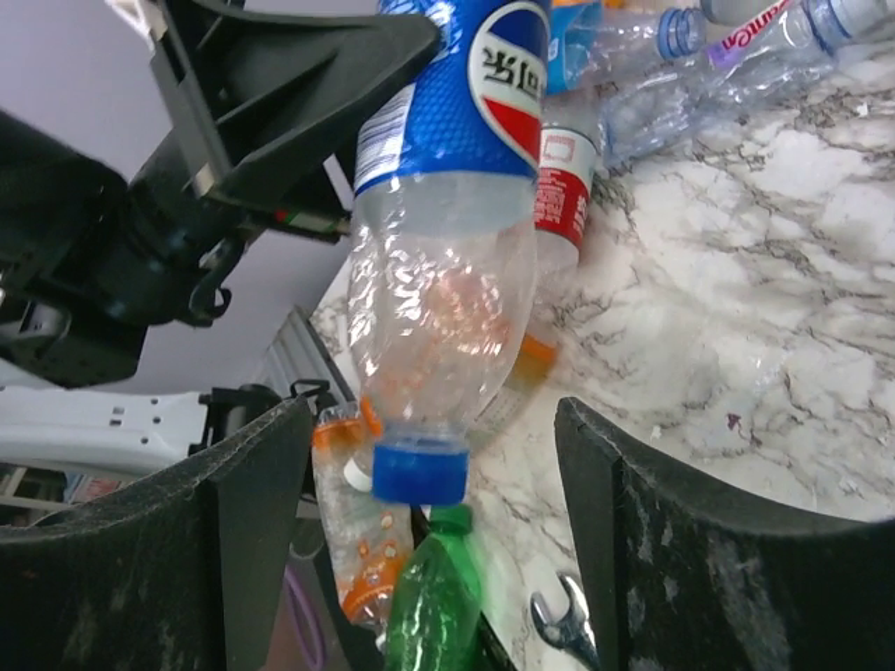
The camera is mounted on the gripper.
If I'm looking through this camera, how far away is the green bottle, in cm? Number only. 36
